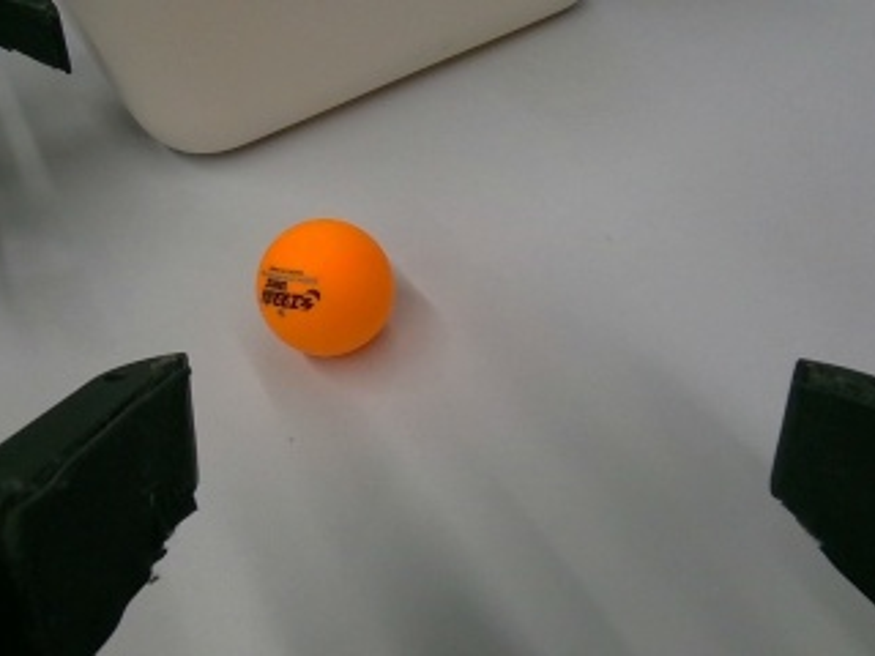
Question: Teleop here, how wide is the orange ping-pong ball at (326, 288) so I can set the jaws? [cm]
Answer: Maybe 3.8 cm.

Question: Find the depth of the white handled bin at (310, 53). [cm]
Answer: About 23.7 cm from the camera.

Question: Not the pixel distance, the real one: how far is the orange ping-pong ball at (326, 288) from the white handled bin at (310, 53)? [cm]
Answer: Just about 12.8 cm.

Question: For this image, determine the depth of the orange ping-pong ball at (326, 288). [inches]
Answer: It's about 6.2 in away.

